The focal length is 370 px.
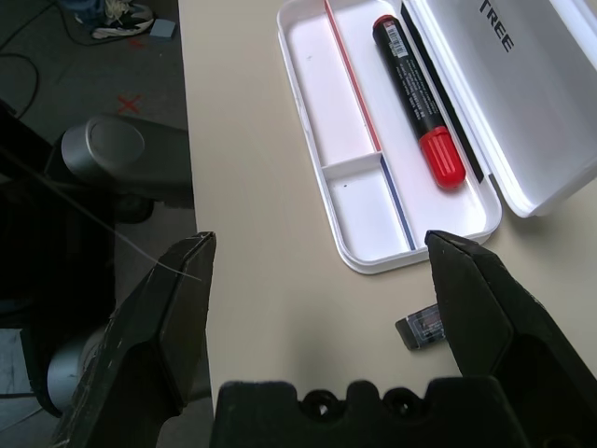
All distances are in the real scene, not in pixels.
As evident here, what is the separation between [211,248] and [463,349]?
78 millimetres

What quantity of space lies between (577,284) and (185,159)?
407 mm

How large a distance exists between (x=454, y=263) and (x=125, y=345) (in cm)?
8.5

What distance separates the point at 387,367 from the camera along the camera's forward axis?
0.610 ft

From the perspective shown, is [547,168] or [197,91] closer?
[547,168]

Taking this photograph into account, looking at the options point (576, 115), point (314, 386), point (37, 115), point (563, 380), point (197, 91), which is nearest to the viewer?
point (563, 380)

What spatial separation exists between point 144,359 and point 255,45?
0.823 feet

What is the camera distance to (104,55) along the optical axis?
1408 millimetres

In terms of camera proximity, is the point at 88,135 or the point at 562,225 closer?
the point at 562,225

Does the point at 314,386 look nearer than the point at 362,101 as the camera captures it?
Yes

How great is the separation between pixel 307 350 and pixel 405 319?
54 millimetres

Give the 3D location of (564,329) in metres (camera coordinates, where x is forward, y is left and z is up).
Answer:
(0.177, -0.133, -0.051)

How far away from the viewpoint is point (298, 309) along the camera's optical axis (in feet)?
0.666

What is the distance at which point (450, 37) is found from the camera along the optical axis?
0.216 metres

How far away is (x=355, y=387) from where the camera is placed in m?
0.061

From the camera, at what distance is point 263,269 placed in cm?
21.4

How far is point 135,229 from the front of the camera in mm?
1134

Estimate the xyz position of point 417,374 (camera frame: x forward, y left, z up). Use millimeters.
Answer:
(182, -62, -76)

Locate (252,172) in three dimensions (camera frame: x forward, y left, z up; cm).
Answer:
(23.6, 2.6, 3.3)

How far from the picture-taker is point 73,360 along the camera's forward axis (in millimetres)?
319

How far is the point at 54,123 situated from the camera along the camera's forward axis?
1.329m

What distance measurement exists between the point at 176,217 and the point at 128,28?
2.649 feet

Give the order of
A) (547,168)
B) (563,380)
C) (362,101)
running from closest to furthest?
(563,380)
(547,168)
(362,101)
